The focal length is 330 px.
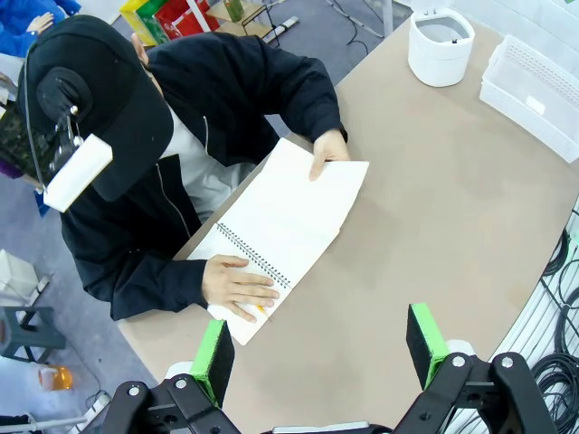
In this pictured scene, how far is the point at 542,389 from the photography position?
507mm

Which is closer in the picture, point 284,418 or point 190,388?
point 190,388

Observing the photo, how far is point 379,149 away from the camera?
63.7 centimetres

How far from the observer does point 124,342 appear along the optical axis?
1.524 m

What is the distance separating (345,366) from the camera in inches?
20.78

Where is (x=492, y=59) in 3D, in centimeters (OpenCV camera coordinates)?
(45.1, -35.8, 56.2)

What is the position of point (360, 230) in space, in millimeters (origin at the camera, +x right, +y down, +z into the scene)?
(133, 17, 596)

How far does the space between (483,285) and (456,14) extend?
0.572 metres

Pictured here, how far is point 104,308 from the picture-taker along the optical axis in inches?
63.38

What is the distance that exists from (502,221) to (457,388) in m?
0.588

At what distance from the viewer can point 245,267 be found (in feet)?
2.022

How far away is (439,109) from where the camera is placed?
635mm

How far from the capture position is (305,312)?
572mm

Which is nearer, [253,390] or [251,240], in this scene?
[253,390]

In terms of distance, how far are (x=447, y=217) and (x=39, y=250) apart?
8.082 ft

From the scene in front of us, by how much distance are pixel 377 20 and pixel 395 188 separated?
1.881m

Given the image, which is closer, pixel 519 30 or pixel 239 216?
pixel 239 216
